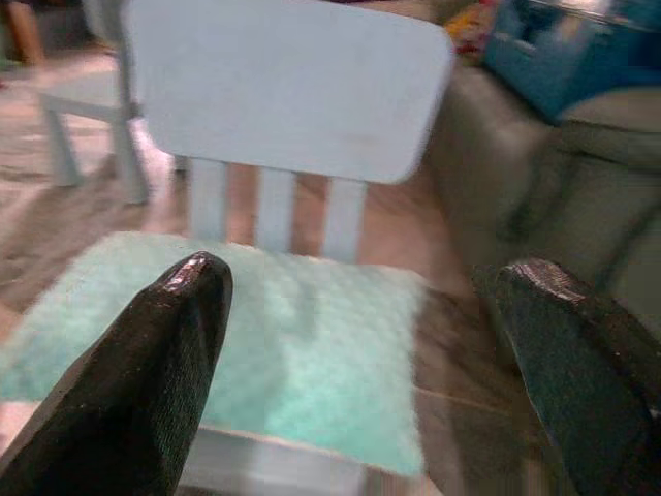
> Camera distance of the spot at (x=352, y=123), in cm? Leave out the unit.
49.3
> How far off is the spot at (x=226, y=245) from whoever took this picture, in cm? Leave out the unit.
52.9
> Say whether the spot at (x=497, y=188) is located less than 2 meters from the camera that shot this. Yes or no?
yes
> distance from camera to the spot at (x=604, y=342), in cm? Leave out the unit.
6.7
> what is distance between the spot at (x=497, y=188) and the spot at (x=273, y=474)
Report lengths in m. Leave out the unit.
0.646
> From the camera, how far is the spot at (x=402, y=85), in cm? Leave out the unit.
47.3
